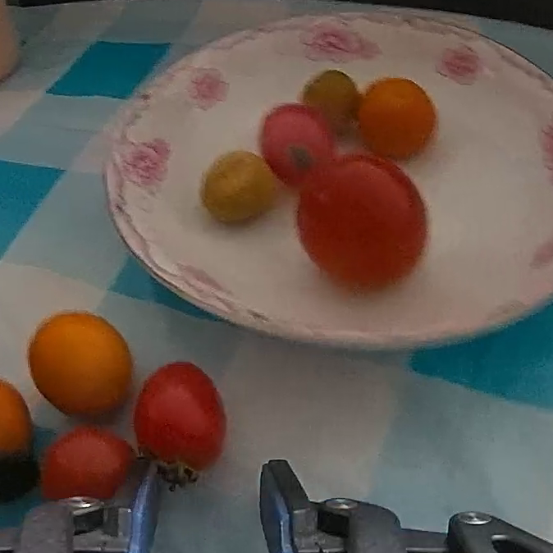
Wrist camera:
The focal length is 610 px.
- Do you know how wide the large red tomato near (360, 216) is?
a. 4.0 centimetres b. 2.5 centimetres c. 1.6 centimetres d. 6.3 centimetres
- a.
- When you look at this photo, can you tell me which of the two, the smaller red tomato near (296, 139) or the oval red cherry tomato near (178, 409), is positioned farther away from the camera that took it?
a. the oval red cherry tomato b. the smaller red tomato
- b.
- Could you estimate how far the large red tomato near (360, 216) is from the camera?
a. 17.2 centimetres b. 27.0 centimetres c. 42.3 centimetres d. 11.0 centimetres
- a.
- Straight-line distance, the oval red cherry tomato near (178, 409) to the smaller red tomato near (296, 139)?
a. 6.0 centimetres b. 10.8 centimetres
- b.
